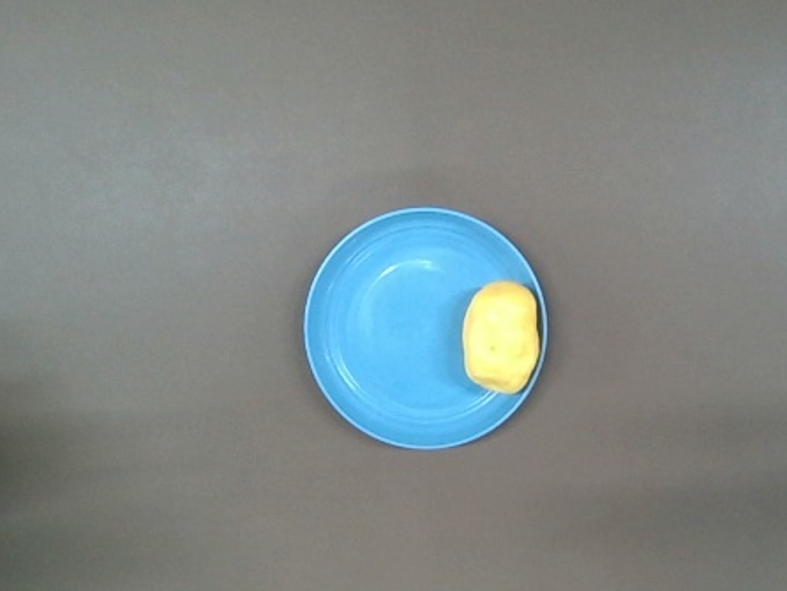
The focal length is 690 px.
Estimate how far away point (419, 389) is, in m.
0.587
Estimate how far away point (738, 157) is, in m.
0.562
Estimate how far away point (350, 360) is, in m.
0.584
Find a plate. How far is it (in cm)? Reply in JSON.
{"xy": [394, 290], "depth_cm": 57.6}
